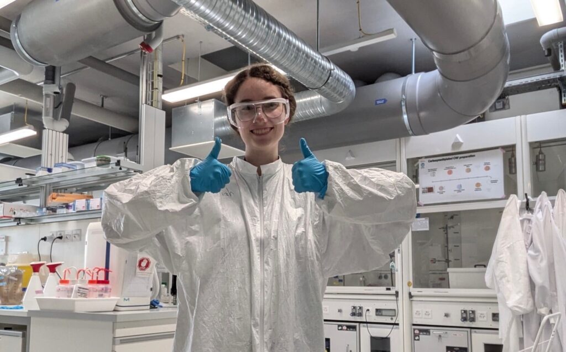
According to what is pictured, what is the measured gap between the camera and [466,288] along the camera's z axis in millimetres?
4152

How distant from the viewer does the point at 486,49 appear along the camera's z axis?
310 cm

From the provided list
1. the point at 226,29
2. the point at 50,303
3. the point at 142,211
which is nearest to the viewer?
the point at 142,211

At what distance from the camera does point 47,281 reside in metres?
2.66

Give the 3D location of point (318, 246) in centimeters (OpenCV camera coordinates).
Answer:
(10, 19, 139)

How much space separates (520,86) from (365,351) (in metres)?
2.59

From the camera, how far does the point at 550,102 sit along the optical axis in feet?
15.3

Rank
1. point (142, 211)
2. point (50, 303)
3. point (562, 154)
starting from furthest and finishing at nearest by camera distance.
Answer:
point (562, 154) > point (50, 303) > point (142, 211)

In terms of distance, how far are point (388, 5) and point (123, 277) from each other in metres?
3.02

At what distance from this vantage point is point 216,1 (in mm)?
2805

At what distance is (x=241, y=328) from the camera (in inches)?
51.3

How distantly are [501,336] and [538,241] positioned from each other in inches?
28.4

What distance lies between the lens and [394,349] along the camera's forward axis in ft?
14.2

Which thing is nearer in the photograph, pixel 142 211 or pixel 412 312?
pixel 142 211

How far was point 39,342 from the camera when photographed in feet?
8.13

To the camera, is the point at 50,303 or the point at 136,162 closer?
the point at 50,303

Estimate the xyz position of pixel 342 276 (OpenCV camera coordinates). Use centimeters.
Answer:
(58, 98, 493)

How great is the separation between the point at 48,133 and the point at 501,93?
3637 mm

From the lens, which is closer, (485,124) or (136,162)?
(136,162)

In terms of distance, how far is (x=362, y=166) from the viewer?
4871 mm

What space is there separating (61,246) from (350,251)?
312 centimetres

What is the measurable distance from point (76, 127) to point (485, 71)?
5986 mm

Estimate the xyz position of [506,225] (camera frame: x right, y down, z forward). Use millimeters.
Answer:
(1621, 359, 3666)
